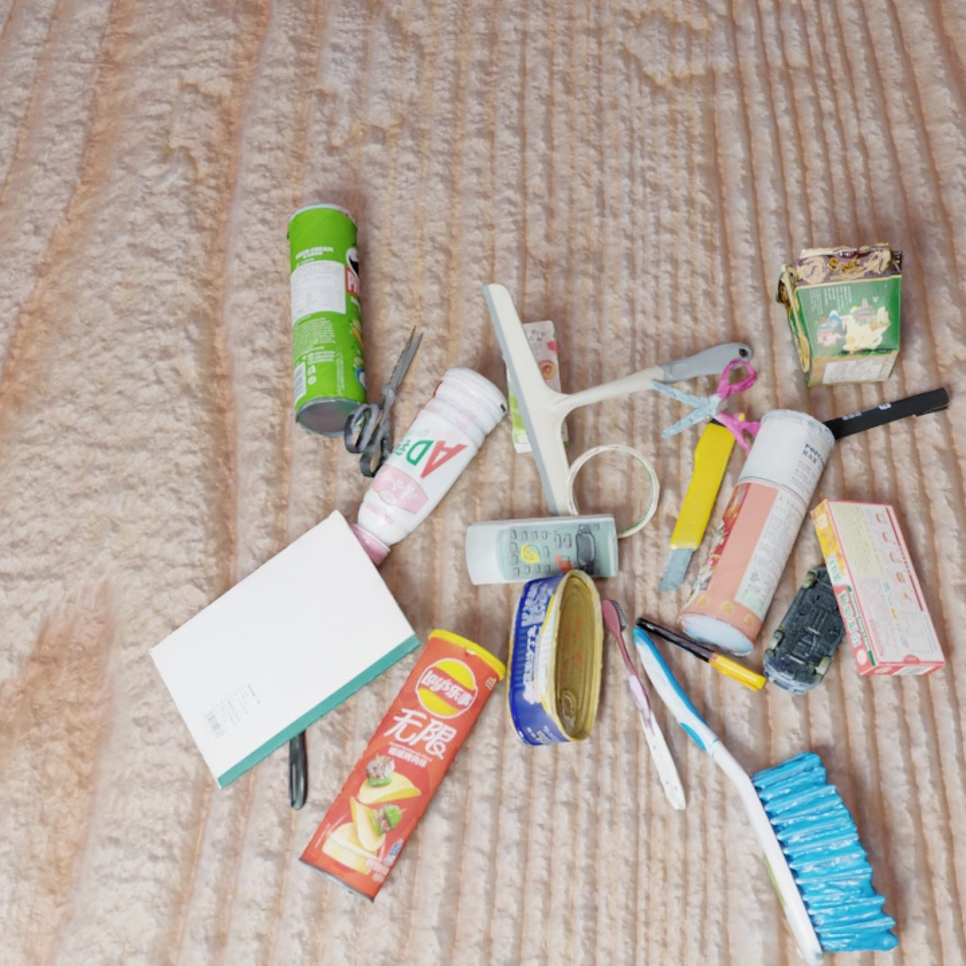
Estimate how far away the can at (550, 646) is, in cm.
102.8
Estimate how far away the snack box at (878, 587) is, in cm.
105.8
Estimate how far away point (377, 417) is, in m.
1.16
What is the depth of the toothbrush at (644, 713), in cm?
103.5
